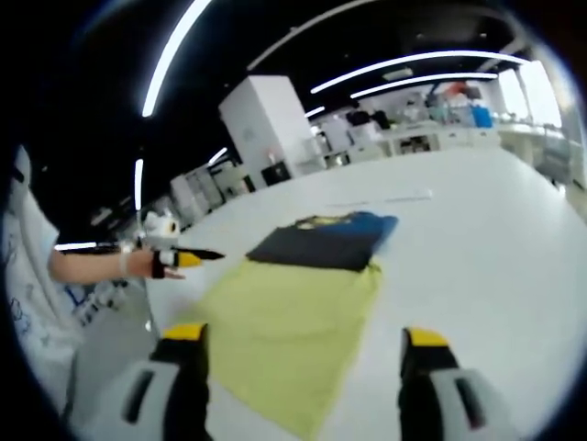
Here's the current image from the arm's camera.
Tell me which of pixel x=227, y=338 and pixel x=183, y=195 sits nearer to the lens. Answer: Pixel x=227, y=338.
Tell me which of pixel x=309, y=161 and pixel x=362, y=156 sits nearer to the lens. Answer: Pixel x=362, y=156.
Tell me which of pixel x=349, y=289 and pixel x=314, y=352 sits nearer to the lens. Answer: Pixel x=314, y=352.
